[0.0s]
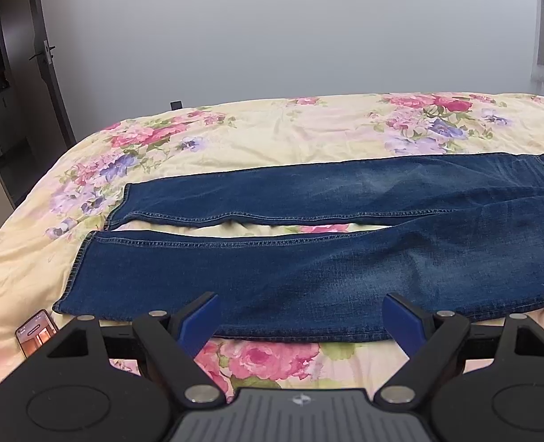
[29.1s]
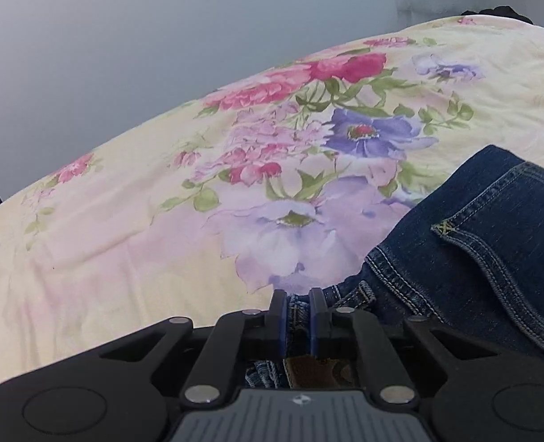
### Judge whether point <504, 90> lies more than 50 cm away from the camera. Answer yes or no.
no

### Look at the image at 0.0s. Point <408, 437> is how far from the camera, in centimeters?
about 4.6 cm

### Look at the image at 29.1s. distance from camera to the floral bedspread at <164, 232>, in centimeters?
about 28.5 cm

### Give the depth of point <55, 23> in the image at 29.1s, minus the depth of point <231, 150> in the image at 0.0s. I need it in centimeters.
30.8 cm

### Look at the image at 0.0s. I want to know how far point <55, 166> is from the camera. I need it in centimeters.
about 82.7 cm

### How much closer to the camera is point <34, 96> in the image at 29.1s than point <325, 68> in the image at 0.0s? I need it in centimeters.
73.6 cm

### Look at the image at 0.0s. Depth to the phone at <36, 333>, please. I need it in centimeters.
about 39.6 cm

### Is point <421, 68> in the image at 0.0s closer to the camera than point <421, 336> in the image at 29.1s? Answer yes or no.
no

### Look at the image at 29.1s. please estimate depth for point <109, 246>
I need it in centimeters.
about 29.1 cm

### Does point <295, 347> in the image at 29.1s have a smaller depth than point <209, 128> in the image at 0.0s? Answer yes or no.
yes

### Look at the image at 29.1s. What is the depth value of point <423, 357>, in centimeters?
about 7.5 cm

